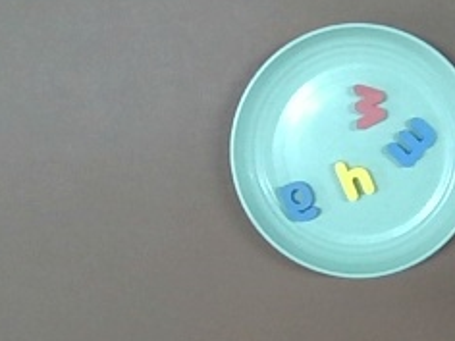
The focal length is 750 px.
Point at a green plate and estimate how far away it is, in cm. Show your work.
Pixel: (357, 131)
Opposite edges: (357, 24), (357, 276)
Size in pixels = 276 - 24 = 252 px
Real size ≈ 19.9 cm
Distance from the camera = focal length · real size / size in pixels = 750 · 19.9 / 252 = 59.2 cm
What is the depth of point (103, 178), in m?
0.62
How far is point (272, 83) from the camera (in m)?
0.60
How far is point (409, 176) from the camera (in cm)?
60.8
